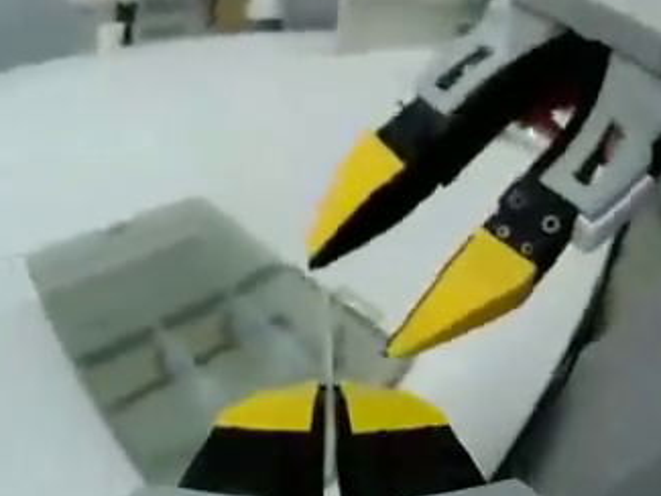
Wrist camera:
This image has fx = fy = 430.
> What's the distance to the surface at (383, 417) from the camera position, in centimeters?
9.3cm
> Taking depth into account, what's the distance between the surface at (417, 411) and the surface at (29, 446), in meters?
0.248m
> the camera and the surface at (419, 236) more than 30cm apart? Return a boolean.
true
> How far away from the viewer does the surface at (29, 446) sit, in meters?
0.200m
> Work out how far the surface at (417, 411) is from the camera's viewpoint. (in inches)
3.7in
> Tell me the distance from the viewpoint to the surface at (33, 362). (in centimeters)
24.8cm
